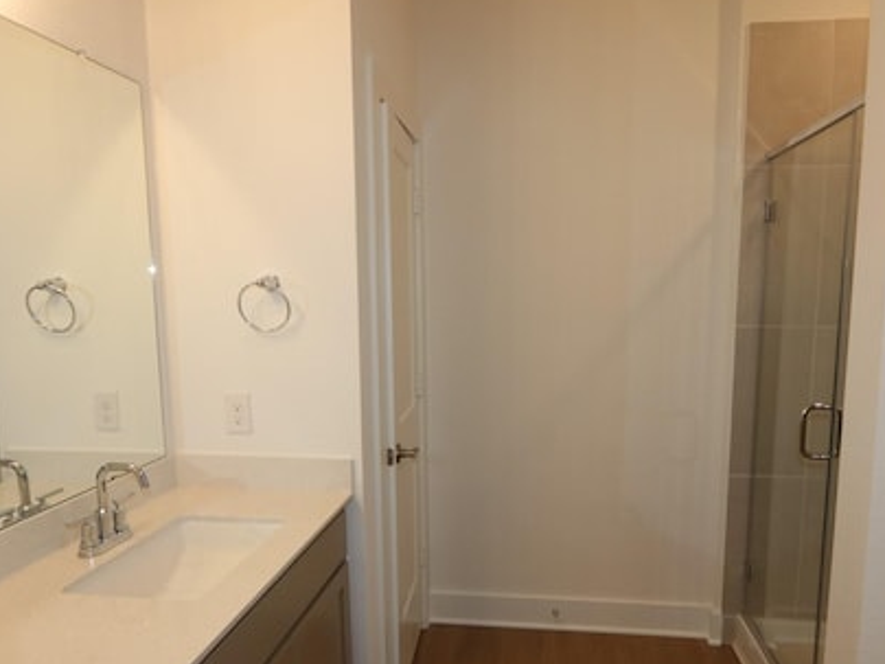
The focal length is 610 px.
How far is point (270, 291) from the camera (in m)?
1.82
